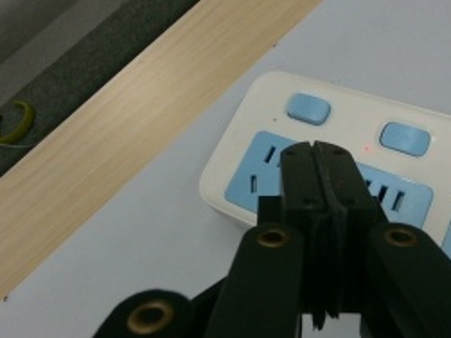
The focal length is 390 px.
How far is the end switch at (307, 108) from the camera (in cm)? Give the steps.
Actual span ~ 1.9 cm
Opposite edges: (287, 101), (328, 115)
Span in pixels = sqrt((328 - 287)**2 + (115 - 101)**2) = 43 px
Distance from the camera = focal length * actual span / span in pixels = 390 * 1.9 / 43 = 17.2 cm
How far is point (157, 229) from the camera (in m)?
0.20
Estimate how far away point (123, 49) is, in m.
1.31
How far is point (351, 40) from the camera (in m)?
0.22
